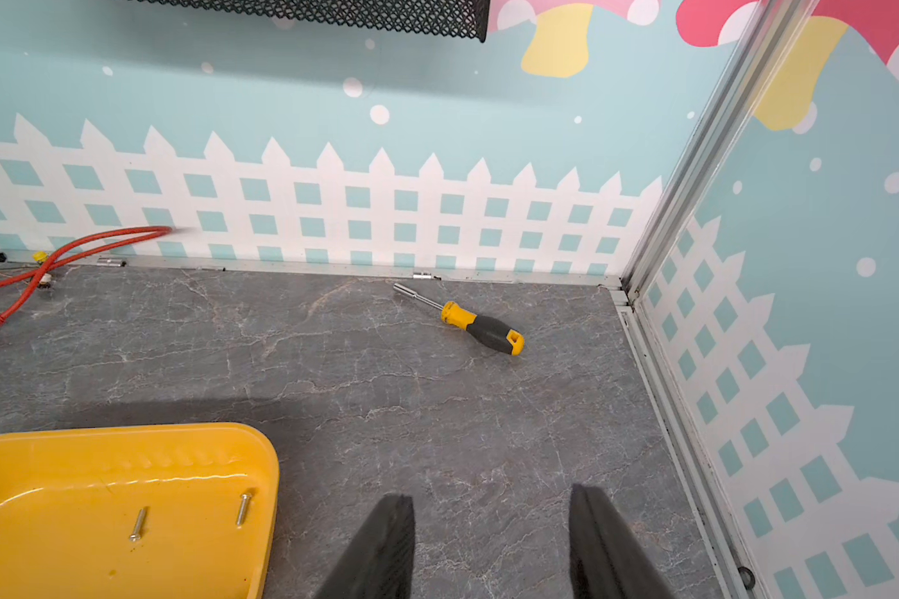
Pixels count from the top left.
Which direction and how far sideways to align the fingertips with the yellow-and-black screwdriver at (490, 331) in centimetres? Positive means right.
-0.6
Determine the axial distance between the fingertips and the yellow-and-black screwdriver at (490, 331). Give it in centimetres.
38.7
